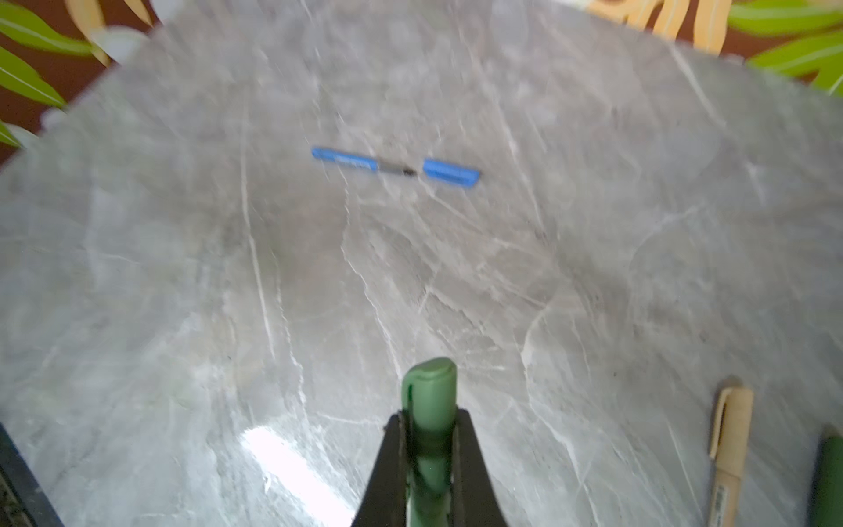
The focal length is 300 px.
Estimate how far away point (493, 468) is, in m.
0.228
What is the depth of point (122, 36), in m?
0.461
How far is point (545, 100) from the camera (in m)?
0.325
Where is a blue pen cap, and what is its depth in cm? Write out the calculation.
Location: (455, 174)
Endpoints: (423, 167), (477, 179)
Apparent size = √((477 − 423)² + (179 − 167)²) = 55 px
Real size ≈ 5.7 cm
Depth = focal length × real size ÷ apparent size = 300 × 5.7 ÷ 55 = 31.1 cm
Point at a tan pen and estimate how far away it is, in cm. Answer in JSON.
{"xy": [733, 412], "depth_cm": 21.5}
